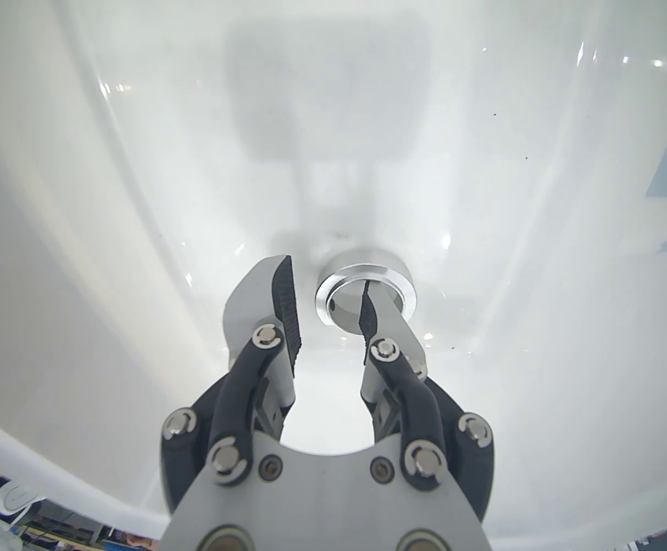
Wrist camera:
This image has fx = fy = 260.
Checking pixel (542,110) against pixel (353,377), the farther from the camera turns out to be pixel (353,377).
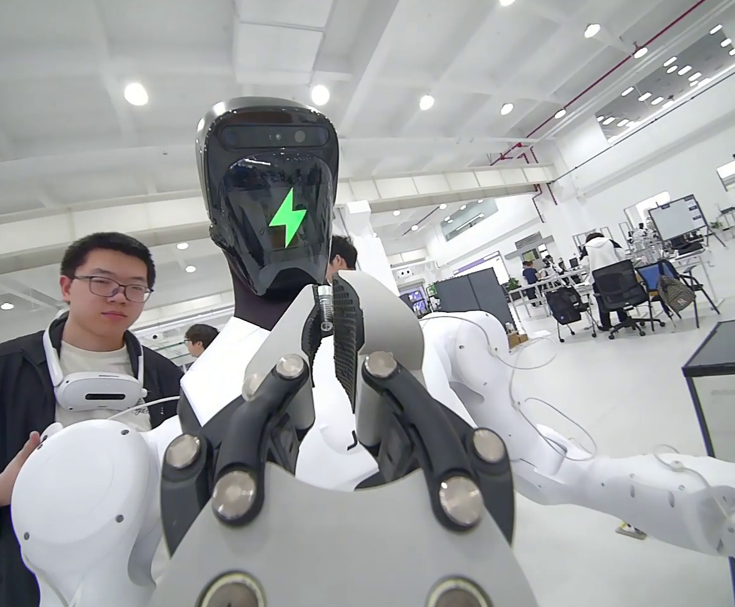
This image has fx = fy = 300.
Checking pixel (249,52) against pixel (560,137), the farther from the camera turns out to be pixel (560,137).
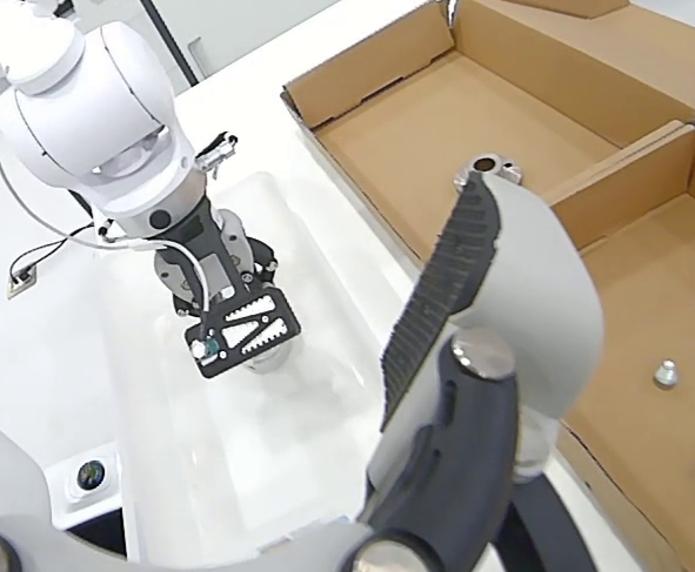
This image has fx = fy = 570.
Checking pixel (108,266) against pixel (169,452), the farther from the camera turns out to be pixel (108,266).
